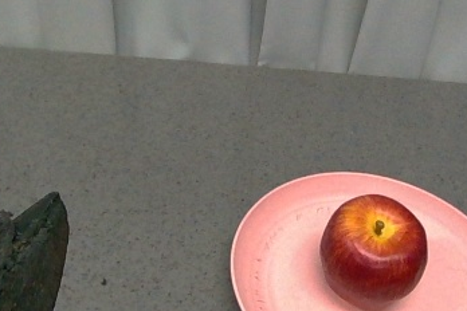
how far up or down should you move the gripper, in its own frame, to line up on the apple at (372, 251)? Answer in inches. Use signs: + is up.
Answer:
-8.2
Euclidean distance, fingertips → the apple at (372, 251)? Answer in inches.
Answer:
11.9
